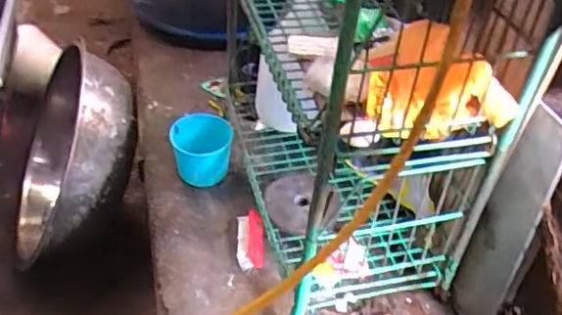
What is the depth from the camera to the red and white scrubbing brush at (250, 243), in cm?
114.0
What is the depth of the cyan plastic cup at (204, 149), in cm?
125.6
